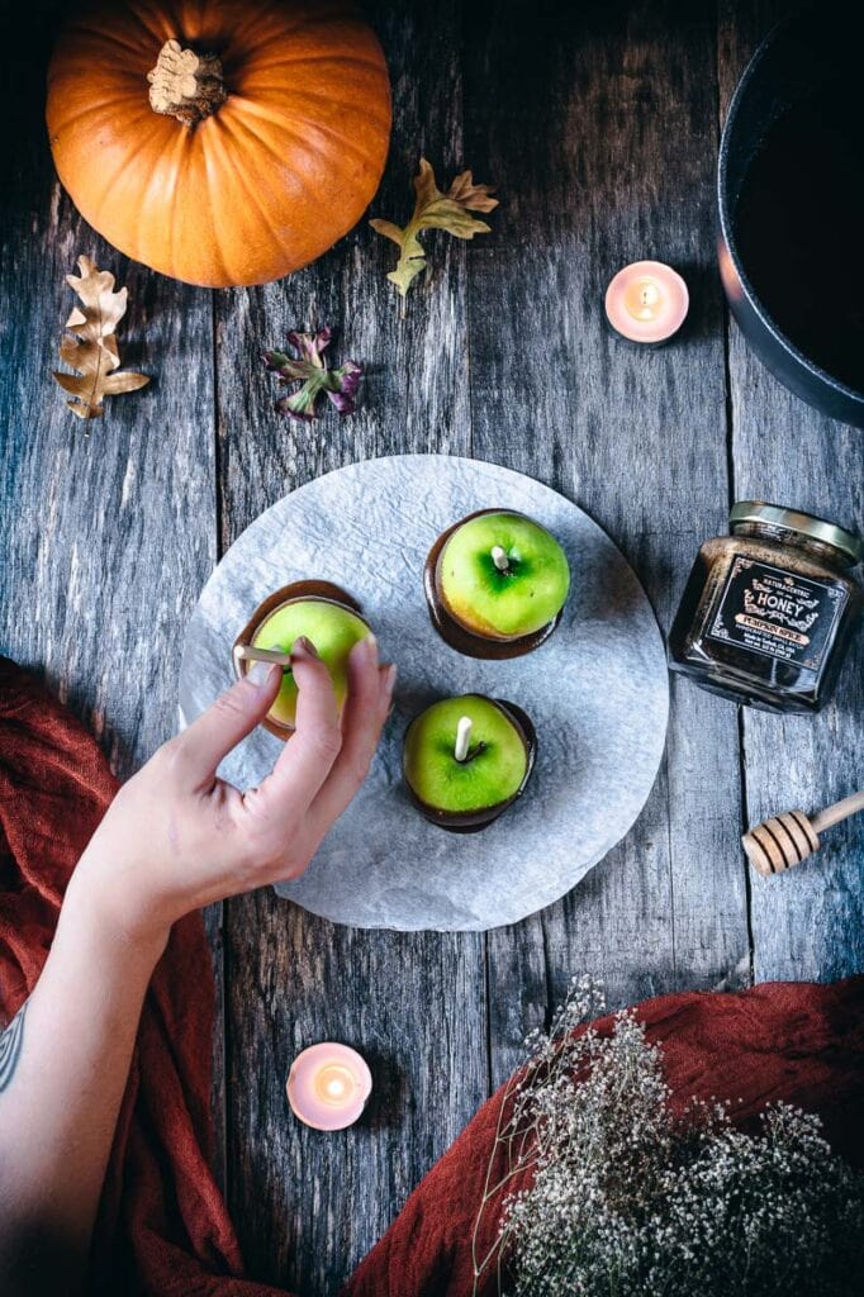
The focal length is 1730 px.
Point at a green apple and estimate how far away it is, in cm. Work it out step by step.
Position in the image: (502, 576)
Edges: (442, 549), (563, 602)
Size in pixels = √((563 − 442)² + (602 − 549)²) = 132 px
Actual size ≈ 5.7 cm
Distance = focal length × actual size / size in pixels = 1730 × 5.7 / 132 = 74.7 cm
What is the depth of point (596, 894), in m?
0.804
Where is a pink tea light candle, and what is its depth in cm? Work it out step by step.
Position in the image: (328, 1086)
Edges: (319, 1130), (337, 1044)
Size in pixels = √((337 − 319)² + (1130 − 1044)²) = 88 px
Actual size ≈ 4.0 cm
Distance = focal length × actual size / size in pixels = 1730 × 4.0 / 88 = 78.6 cm
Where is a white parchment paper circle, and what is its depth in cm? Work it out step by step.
Position in the image: (552, 685)
Edges: (323, 479), (569, 887)
Size in pixels = √((569 − 323)² + (887 − 479)²) = 476 px
Actual size ≈ 22.0 cm
Distance = focal length × actual size / size in pixels = 1730 × 22.0 / 476 = 80.0 cm
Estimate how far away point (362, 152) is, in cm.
76.1
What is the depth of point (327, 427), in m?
0.820
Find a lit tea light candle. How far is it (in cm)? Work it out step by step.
Position in the image: (648, 303)
Edges: (609, 323), (683, 281)
Size in pixels = √((683 − 609)² + (323 − 281)²) = 85 px
Actual size ≈ 3.9 cm
Distance = focal length × actual size / size in pixels = 1730 × 3.9 / 85 = 79.4 cm
